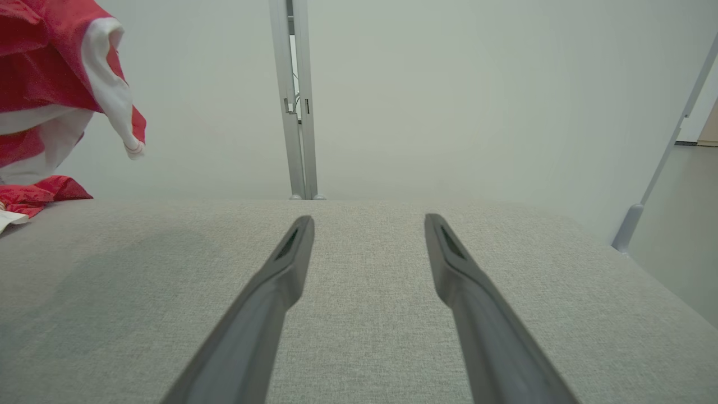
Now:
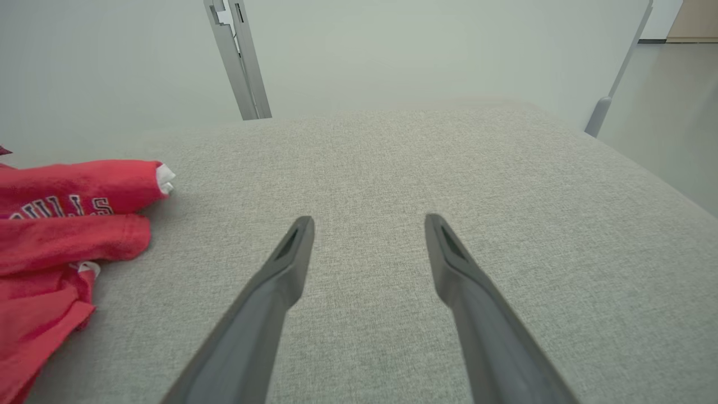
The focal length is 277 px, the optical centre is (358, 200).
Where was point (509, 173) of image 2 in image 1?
[546, 295]
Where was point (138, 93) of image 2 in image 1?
[207, 159]
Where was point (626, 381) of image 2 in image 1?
out of view
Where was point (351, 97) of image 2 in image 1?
[391, 183]
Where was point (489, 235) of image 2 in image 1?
hidden
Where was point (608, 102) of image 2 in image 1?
[640, 209]
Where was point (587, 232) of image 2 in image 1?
[623, 370]
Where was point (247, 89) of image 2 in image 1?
[300, 167]
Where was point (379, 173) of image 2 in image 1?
[425, 279]
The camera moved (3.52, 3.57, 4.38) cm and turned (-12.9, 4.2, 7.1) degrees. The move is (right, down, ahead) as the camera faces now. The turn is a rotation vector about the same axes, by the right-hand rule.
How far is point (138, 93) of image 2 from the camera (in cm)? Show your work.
In image 1: (207, 159)
Lens distortion: too large to triangulate
Depth by eye ≈ 64.8 cm
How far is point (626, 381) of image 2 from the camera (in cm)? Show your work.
In image 1: out of view, so can't triangulate
Depth by eye ≈ 13.7 cm
